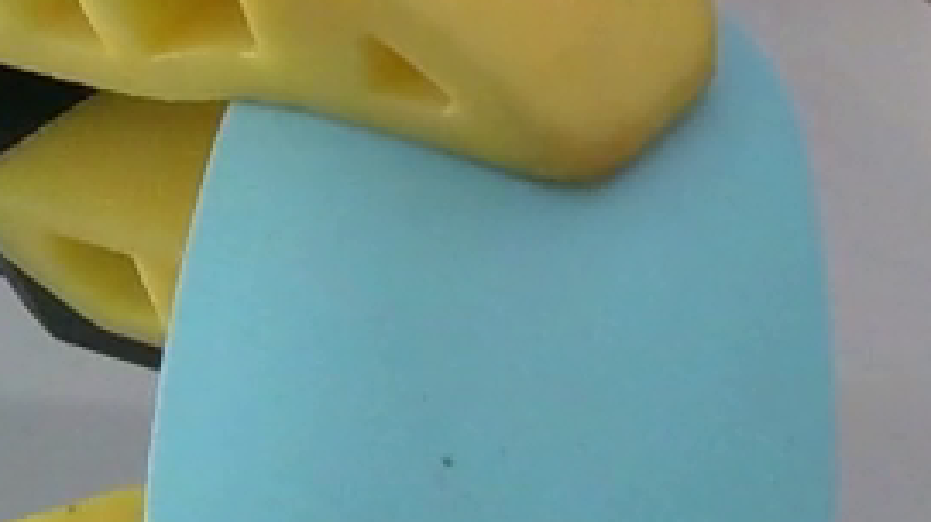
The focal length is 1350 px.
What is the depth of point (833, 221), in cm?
60.8
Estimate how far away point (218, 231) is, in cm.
8.0
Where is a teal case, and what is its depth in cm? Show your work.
Pixel: (492, 499)
Edges: (149, 514), (832, 416)
Span in pixels = sqrt((832 - 149)^2 + (514 - 416)^2) = 690 px
True span: about 3.8 cm
Distance = focal length * true span / span in pixels = 1350 * 3.8 / 690 = 7.4 cm
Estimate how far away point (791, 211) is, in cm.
8.3
